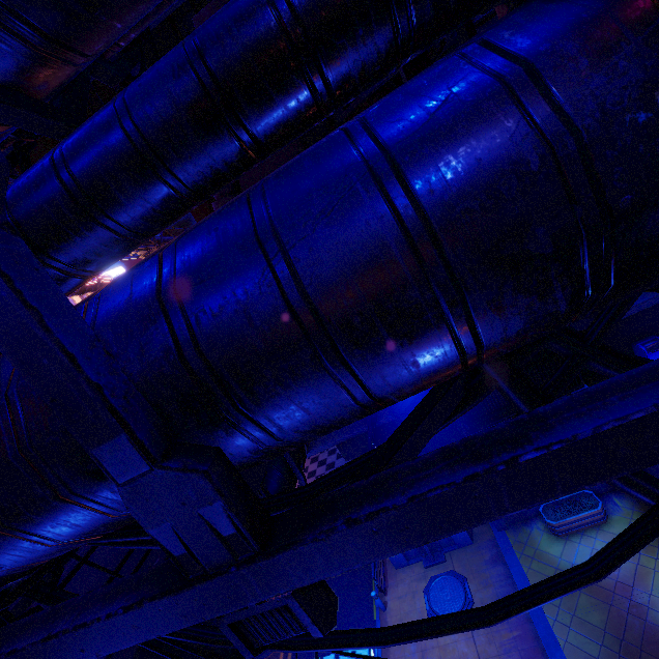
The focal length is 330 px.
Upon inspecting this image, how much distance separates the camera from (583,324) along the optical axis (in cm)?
1283

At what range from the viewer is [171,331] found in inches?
53.5

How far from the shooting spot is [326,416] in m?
1.48

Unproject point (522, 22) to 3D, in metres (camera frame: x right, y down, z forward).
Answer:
(0.68, -1.07, 1.16)

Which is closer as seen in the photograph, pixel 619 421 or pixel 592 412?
pixel 619 421

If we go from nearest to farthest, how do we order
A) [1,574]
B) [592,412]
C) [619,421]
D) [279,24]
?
[619,421] < [592,412] < [279,24] < [1,574]

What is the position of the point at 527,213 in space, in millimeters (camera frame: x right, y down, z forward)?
(645, -376, 1074)

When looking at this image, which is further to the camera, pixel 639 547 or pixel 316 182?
pixel 639 547

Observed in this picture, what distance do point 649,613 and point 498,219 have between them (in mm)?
16516

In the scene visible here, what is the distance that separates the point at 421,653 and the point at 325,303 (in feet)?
57.7

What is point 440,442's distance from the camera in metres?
16.2

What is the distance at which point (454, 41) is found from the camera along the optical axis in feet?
40.7

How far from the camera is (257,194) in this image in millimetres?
1411

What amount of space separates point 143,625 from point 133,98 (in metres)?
2.52

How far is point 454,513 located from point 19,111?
2.93 m

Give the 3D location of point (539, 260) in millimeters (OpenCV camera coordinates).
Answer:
(709, -233, 1117)

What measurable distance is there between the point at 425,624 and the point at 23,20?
4.62 metres

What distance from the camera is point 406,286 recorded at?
117 centimetres

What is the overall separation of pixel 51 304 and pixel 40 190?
1364mm

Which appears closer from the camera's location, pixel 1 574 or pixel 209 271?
pixel 209 271

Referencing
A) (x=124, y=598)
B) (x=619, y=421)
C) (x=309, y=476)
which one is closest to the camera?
(x=619, y=421)

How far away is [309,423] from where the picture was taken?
1495 millimetres

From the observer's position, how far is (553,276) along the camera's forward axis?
3.82 feet
